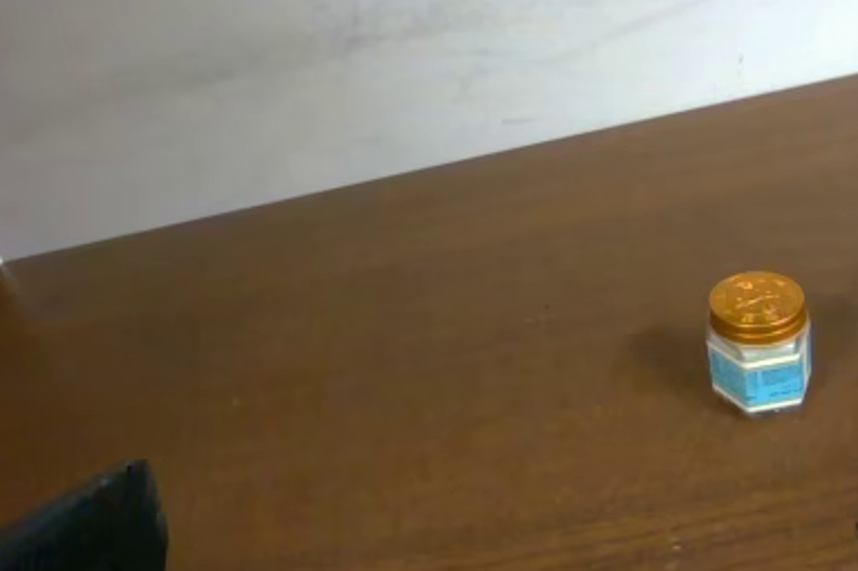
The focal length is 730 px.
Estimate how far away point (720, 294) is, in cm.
31.5
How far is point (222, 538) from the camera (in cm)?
33.0
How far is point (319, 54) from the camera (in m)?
0.591
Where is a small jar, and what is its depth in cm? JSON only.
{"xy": [760, 354], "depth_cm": 29.9}
